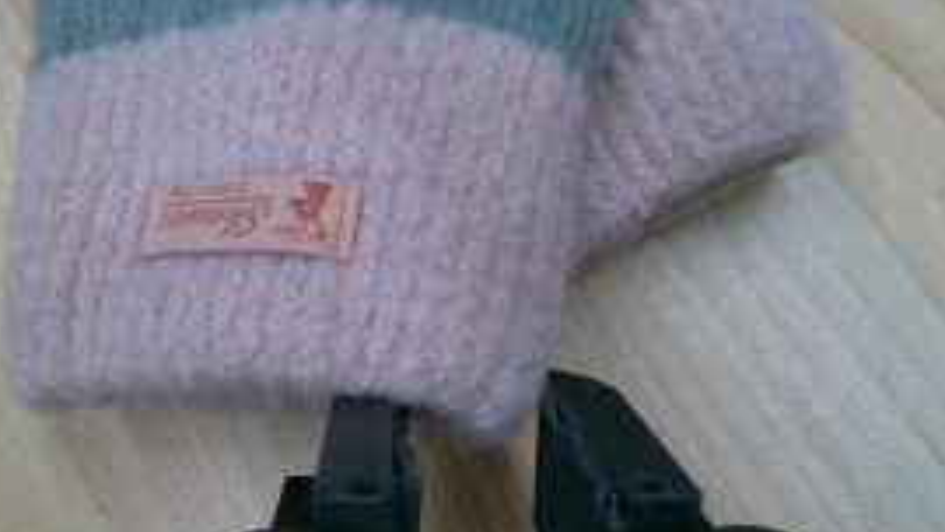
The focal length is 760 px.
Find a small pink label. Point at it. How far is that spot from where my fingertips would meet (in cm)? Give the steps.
Where the fingertips would meet: at (464, 425), depth ~ 11.2 cm
Small pink label: at (274, 215), depth ~ 10.2 cm
Forward = object depth - fingertip depth = 10.2 - 11.2 = -1.0 cm
Right of the fingertips ~ -2.6 cm
Down from the fingertips ~ -2.9 cm
Straight-line distance = sqrt(forward**2 + right**2 + down**2) = sqrt((-1.0)**2 + (-2.6)**2 + (-2.9)**2) = 4.0 cm
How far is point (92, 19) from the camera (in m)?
0.114
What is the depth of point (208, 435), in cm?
12.6
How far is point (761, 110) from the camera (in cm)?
10.6
